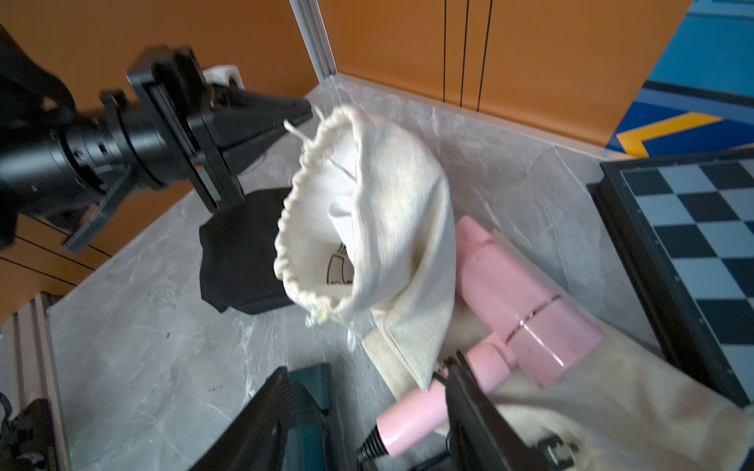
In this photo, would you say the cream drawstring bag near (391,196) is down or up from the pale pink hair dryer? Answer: Up
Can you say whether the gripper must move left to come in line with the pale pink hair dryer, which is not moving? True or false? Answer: False
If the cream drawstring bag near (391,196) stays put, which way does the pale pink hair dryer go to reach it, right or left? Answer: Left
